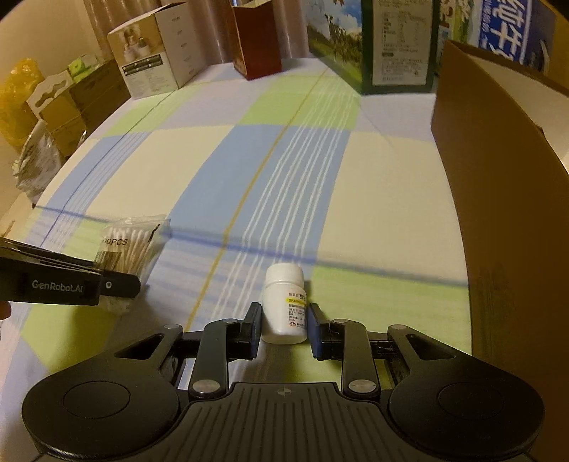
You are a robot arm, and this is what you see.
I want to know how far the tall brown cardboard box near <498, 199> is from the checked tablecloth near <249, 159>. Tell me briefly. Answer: Approximately 23.0 centimetres.
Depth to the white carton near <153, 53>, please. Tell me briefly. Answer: Close to 36.3 centimetres.
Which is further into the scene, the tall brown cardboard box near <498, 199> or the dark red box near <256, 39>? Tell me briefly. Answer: That's the dark red box.
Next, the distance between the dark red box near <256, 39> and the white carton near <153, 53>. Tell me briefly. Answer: It's about 20.6 centimetres.
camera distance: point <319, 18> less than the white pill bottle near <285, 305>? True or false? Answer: False
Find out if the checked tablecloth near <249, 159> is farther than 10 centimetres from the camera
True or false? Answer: True
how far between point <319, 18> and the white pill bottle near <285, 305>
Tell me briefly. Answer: Looks like 48.2 centimetres.
